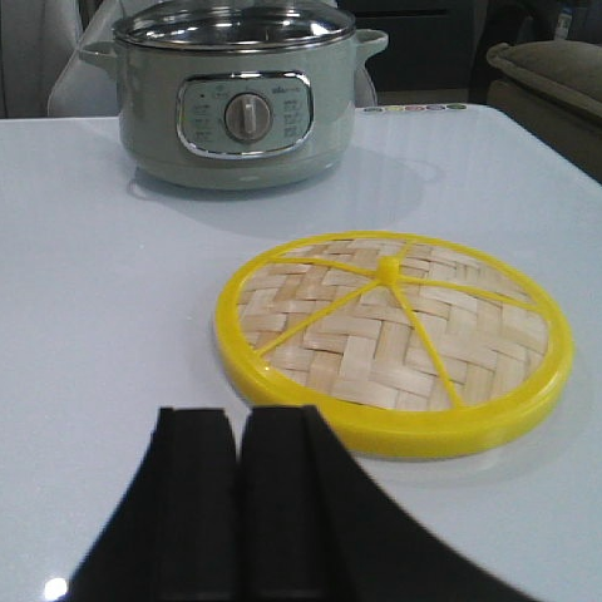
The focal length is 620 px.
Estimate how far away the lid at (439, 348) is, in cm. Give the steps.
True size ≈ 20.5 cm
Opposite edges: (216, 327), (570, 361)
Apparent size = √((570 - 216)² + (361 - 327)²) = 356 px
Distance = focal length · true size / apparent size = 620 · 20.5 / 356 = 35.7 cm
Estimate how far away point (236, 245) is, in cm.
52.1
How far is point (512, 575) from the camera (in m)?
0.26
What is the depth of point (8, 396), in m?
0.37
